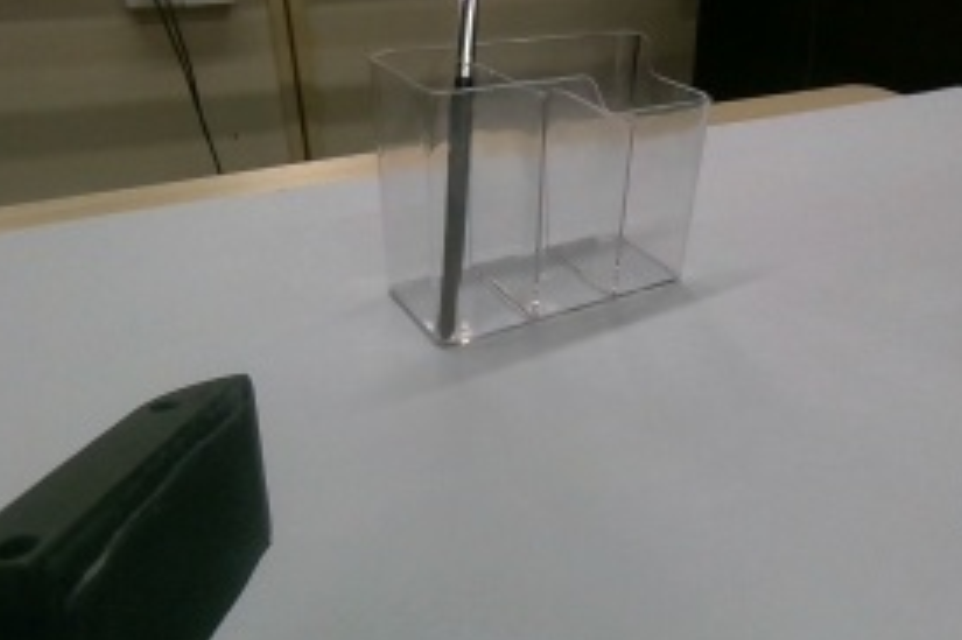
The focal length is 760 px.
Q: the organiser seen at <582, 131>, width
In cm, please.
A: 13.2 centimeters
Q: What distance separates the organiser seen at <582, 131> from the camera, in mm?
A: 280 millimeters
